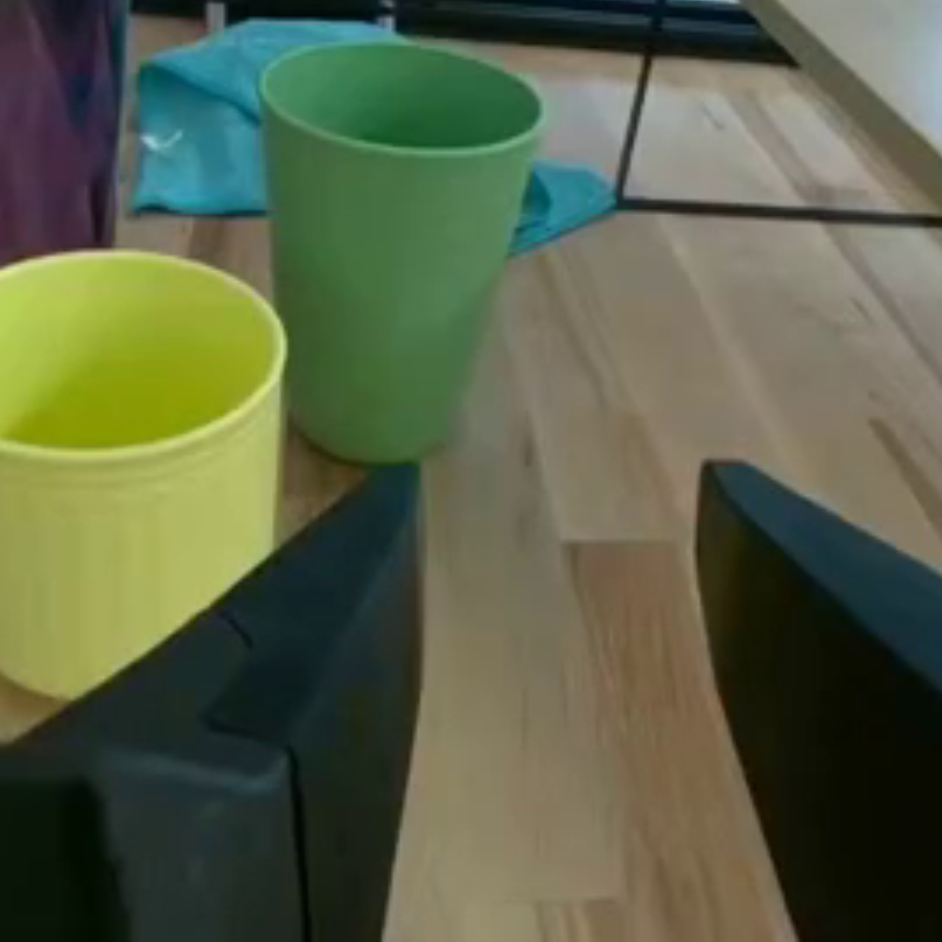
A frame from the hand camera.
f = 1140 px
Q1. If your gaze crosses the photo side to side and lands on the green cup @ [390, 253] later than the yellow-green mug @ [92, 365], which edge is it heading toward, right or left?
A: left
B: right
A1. B

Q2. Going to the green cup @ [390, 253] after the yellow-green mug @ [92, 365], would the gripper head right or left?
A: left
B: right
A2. B

